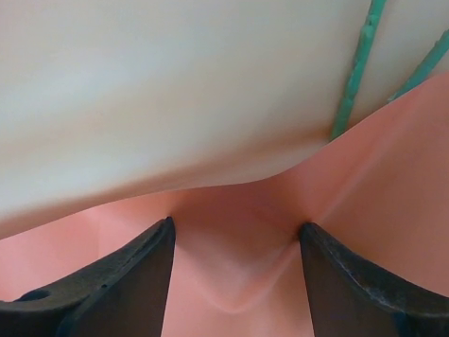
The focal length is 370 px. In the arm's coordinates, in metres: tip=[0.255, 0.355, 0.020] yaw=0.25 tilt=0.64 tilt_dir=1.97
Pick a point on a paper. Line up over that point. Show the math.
Paper: pixel (402, 188)
Where the gripper would land: (237, 228)
Offset right in the image ≈ 0.063 m
Offset up in the image ≈ 0.019 m
Image right, in the arm's axes = (cos(yaw), sin(yaw)) = (cos(0.25), sin(0.25)) = (0.969, 0.247)
Image up, in the arm's axes = (-sin(yaw), cos(yaw)) = (-0.247, 0.969)
Move = offset right × image right + offset up × image up = 0.063 × (0.969, 0.247) + 0.019 × (-0.247, 0.969) = (0.056, 0.034) m
New position = tip + move = (0.255, 0.355) + (0.056, 0.034) = (0.311, 0.389) m
Length of the move = √(0.056² + 0.034²) = 0.066 m
Lined up before the move (within 0.02 m)? 0.066 ≥ 0.02, so no
